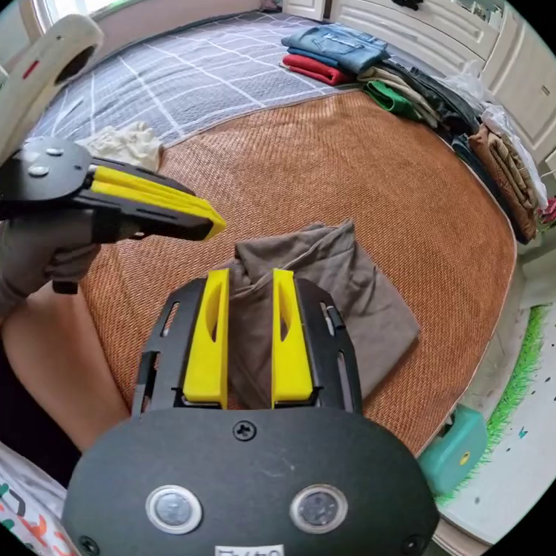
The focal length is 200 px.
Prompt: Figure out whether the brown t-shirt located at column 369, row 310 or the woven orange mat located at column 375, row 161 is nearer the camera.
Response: The brown t-shirt

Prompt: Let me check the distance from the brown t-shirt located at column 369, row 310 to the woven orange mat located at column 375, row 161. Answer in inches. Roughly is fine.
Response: 12 in

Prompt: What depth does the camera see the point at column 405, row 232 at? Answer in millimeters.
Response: 297 mm

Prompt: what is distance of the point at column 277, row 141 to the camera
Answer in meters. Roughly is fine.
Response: 0.33 m

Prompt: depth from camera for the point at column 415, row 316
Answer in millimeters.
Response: 253 mm

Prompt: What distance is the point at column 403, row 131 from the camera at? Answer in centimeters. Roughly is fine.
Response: 39 cm

